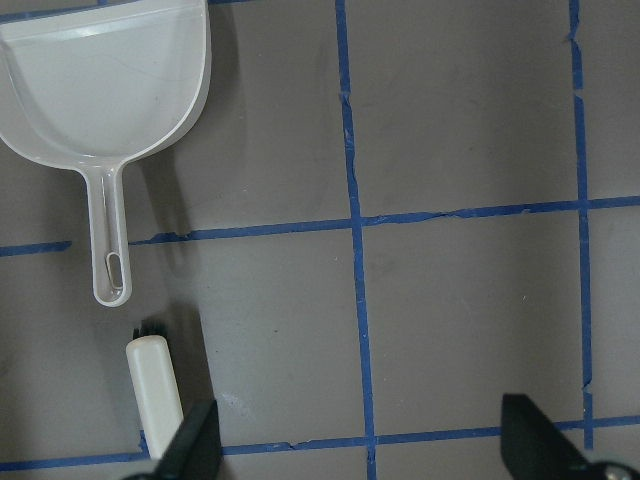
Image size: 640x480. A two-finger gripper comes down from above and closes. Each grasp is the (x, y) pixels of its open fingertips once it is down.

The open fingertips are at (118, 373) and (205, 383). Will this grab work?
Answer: Yes

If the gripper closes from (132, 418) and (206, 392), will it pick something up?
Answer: Yes

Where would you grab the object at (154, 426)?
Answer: [[128, 390], [199, 381]]

